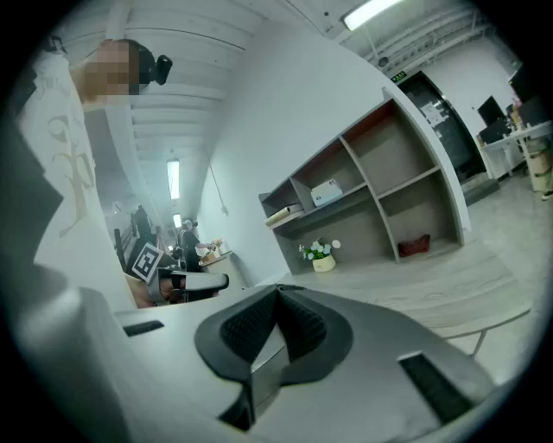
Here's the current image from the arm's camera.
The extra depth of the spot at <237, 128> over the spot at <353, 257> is 50.9 cm.
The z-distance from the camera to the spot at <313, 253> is 68.5 cm.
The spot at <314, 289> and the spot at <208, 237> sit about 298.5 cm from each other.
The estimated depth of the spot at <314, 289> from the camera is 55.3 cm.
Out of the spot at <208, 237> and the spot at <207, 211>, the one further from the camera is the spot at <208, 237>.
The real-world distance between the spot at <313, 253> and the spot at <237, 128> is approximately 134.9 cm.
